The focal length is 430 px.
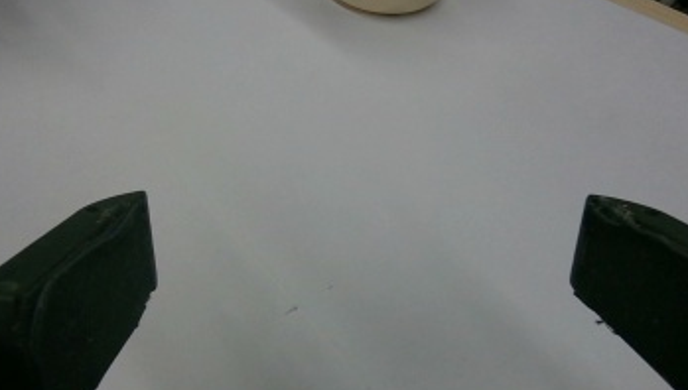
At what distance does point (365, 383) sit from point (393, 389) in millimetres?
11

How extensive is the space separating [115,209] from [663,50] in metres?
0.398

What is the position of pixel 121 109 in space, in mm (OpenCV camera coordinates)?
(-127, -49, 236)

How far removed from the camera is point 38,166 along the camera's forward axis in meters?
0.207

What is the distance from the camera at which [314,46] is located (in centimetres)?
29.0

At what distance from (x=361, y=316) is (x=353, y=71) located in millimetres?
163

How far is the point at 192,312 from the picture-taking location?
17.3 cm

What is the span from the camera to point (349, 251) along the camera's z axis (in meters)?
0.198

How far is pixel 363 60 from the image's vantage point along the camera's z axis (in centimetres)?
28.6

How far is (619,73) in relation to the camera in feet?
1.002

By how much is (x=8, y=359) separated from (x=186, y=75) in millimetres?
233

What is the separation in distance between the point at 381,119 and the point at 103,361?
0.680ft

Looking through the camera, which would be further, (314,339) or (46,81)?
(46,81)

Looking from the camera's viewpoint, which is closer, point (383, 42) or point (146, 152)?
point (146, 152)

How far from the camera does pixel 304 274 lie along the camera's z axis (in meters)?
0.189

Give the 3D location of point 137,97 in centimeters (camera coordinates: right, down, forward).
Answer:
(-12.1, -5.7, 24.3)

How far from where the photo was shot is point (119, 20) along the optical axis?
28.7cm

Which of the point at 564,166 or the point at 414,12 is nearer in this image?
the point at 564,166

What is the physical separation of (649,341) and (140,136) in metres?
0.228

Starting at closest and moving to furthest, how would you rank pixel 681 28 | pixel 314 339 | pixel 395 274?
pixel 314 339 → pixel 395 274 → pixel 681 28

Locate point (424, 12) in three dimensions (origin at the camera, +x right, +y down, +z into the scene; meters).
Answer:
(0.062, -0.142, 0.330)

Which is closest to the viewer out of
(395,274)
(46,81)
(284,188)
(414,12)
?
(395,274)

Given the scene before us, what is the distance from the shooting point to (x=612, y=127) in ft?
0.884
